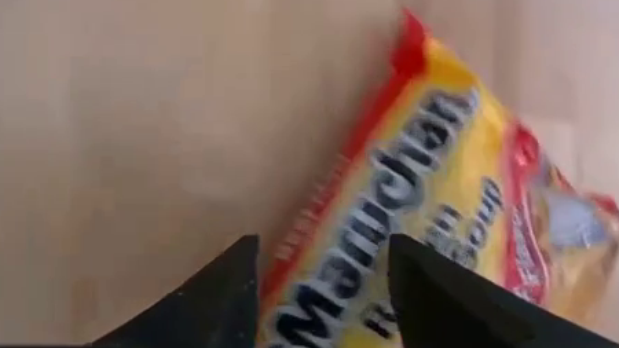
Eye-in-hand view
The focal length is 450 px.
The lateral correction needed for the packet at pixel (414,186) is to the right.
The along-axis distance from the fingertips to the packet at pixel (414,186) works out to 1 cm.
